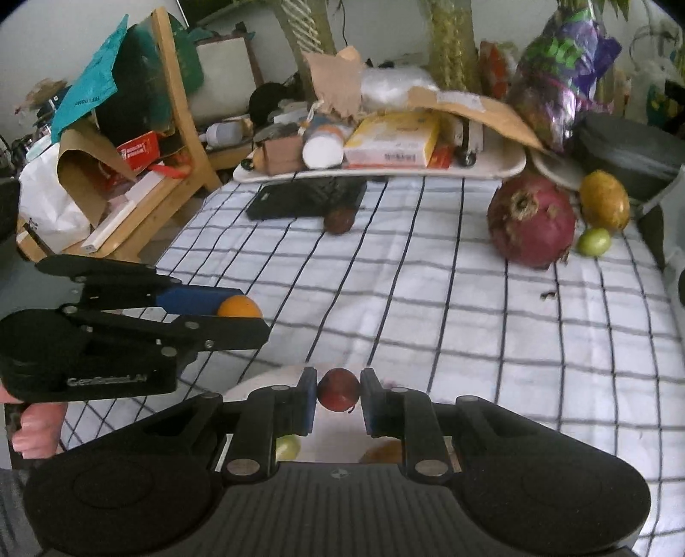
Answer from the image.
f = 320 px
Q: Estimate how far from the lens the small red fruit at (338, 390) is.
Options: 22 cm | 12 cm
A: 12 cm
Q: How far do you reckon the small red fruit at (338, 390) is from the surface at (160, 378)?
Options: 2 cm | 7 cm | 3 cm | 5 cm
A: 7 cm
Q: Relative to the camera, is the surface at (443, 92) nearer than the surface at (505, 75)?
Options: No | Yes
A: Yes
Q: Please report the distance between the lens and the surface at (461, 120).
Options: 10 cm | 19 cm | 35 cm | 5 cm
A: 35 cm
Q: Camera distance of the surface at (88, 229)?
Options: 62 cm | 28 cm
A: 62 cm
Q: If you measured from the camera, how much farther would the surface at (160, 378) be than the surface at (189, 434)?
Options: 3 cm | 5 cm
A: 5 cm
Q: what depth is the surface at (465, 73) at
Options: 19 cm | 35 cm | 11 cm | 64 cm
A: 35 cm
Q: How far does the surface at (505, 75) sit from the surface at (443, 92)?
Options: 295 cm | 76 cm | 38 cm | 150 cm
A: 38 cm
